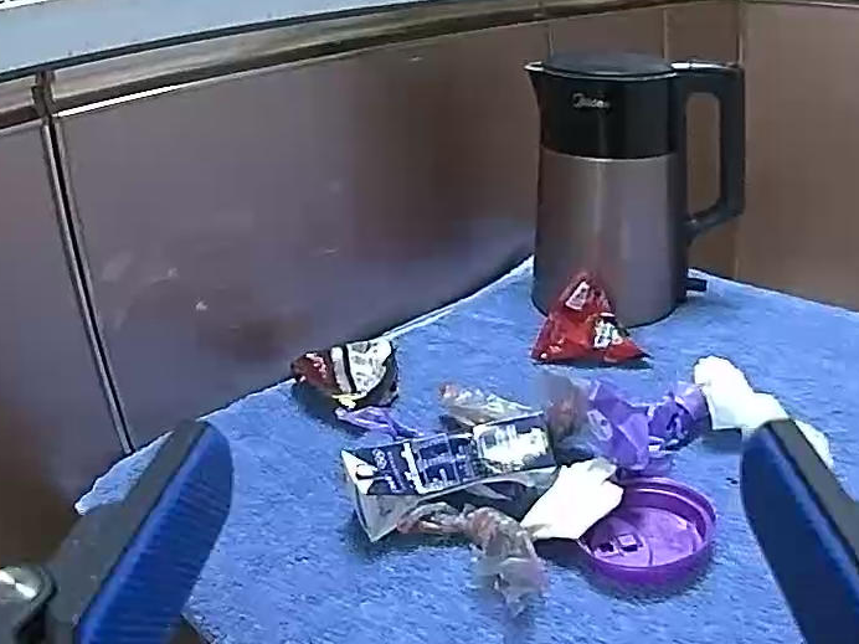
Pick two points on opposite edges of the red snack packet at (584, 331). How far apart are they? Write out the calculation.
True span ≈ 7.4 cm
Edge pixels: (538, 360), (613, 314)
Apparent span = √((613 − 538)² + (360 − 314)²) = 88 px
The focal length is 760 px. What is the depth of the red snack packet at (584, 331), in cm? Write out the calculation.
Distance = focal length × true span ÷ apparent span = 760 × 7.4 ÷ 88 = 63.9 cm
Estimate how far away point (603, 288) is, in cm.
68.7
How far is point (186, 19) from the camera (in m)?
0.501
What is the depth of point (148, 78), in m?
0.494
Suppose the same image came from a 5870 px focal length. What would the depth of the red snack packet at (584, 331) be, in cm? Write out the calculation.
Distance = focal length × true span ÷ apparent span = 5870 × 7.4 ÷ 88 = 493.6 cm
